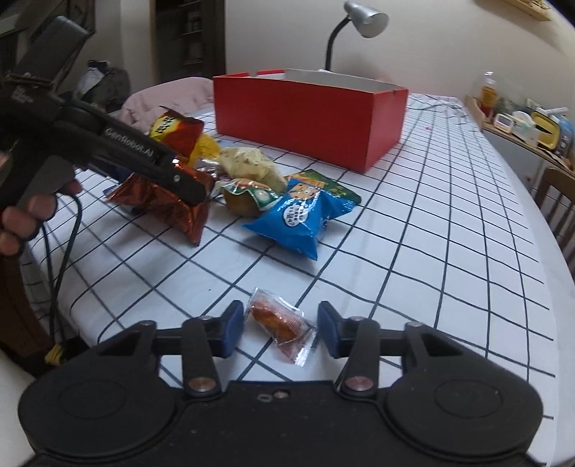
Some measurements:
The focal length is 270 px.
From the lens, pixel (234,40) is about 1140 mm away.
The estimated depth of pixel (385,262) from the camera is 209 mm.
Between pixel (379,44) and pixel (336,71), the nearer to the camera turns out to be pixel (379,44).
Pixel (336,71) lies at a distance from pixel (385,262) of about 1227 mm.
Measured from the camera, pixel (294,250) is 217 mm away.
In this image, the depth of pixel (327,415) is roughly 48 mm.
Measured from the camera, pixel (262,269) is 202 mm away.
